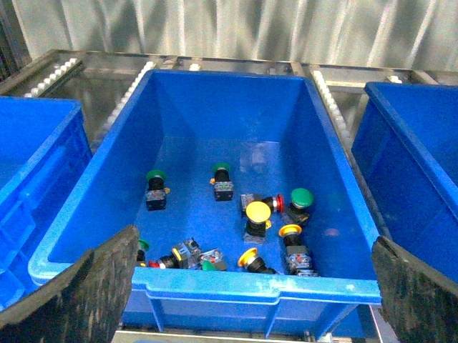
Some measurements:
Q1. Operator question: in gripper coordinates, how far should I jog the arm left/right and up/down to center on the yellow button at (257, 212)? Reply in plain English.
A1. The alignment correction needed for the yellow button at (257, 212) in the gripper's frame is 3.9 cm to the right and 21.5 cm down.

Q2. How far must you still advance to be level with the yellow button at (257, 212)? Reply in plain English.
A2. Measured along the approach axis, the fingertips are short of the yellow button at (257, 212) by 29.4 cm.

